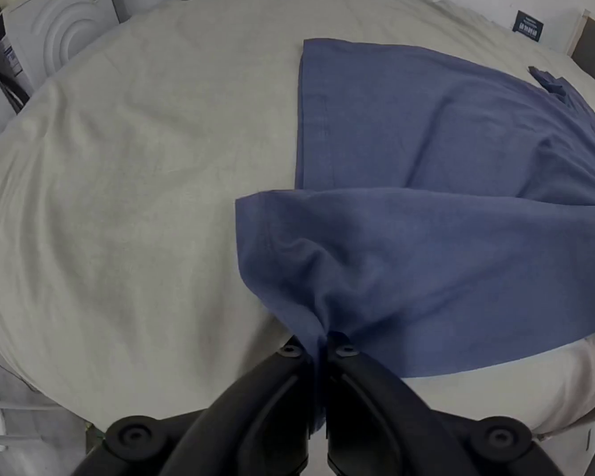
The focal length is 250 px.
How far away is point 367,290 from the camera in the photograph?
12.6cm

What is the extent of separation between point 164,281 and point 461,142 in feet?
0.820

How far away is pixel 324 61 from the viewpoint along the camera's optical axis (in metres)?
0.228

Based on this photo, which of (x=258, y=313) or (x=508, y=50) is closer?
(x=258, y=313)

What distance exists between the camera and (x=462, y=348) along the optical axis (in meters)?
0.117

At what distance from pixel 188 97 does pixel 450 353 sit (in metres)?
0.295

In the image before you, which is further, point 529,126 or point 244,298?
point 529,126

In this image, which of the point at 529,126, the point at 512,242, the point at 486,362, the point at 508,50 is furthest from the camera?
the point at 508,50

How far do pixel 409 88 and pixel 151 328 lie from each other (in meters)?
0.289

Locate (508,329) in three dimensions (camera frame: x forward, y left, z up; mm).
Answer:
(115, -130, -60)

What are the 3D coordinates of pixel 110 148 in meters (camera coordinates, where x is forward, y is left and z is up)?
(0.185, 0.175, 0.079)

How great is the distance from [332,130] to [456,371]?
0.615 ft

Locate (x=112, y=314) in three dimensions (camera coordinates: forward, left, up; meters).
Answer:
(0.125, 0.113, -0.048)

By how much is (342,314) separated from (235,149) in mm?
132

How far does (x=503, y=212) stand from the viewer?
0.452 ft

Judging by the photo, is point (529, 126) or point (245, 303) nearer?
point (245, 303)

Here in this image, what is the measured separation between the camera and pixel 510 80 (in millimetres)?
229

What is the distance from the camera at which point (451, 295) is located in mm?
128

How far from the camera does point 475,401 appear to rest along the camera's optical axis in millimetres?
106

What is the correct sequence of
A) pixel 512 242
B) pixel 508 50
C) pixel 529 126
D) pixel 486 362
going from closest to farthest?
pixel 486 362, pixel 512 242, pixel 529 126, pixel 508 50

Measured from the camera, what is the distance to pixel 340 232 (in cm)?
14.2

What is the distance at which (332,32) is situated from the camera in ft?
0.910

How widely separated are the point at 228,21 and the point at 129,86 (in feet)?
0.754
